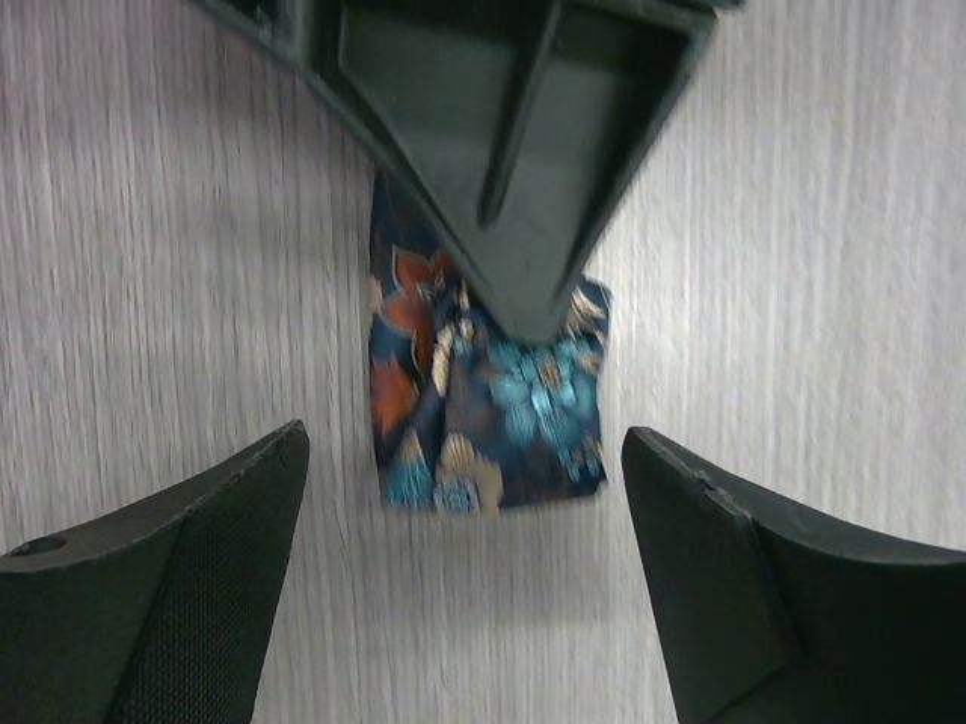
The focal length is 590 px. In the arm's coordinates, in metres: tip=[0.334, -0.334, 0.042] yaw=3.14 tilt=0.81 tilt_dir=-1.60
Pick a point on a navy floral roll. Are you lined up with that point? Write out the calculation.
Navy floral roll: at (485, 418)
Going straight down, the gripper lands at: (471, 437)
Offset right in the image ≈ 0.003 m
Offset up in the image ≈ 0.006 m
Image right, in the arm's axes = (cos(yaw), sin(yaw)) = (cos(3.14), sin(3.14)) = (-1.000, 0.002)
Image up, in the arm's axes = (-sin(yaw), cos(yaw)) = (-0.002, -1.000)
Move = offset right × image right + offset up × image up = 0.003 × (-1.000, 0.002) + 0.006 × (-0.002, -1.000) = (-0.003, -0.006) m
Target = tip + move = (0.334, -0.334) + (-0.003, -0.006) = (0.331, -0.340) m
Length of the move = √((-0.003)² + (-0.006)²) = 0.007 m
Lined up (within 0.02 m)? 0.007 < 0.02, so yes
